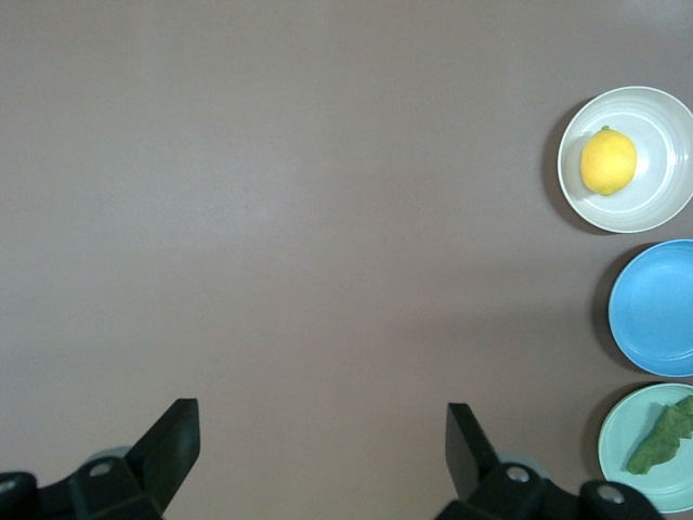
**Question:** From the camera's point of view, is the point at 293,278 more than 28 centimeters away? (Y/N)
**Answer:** Y

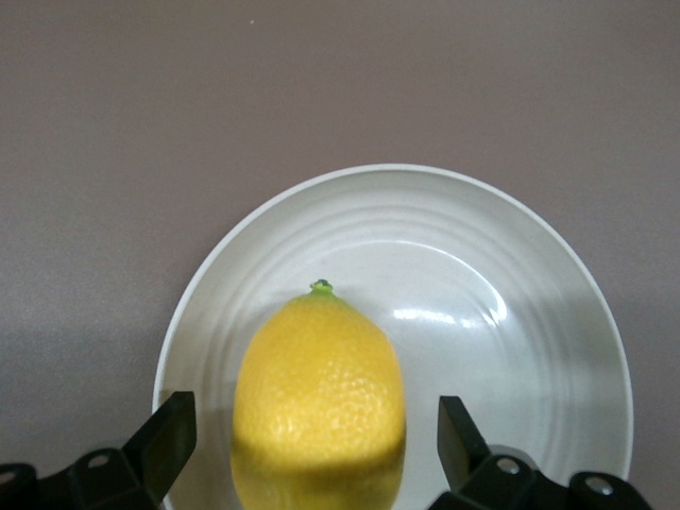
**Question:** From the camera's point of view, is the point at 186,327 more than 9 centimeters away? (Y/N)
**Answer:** Y

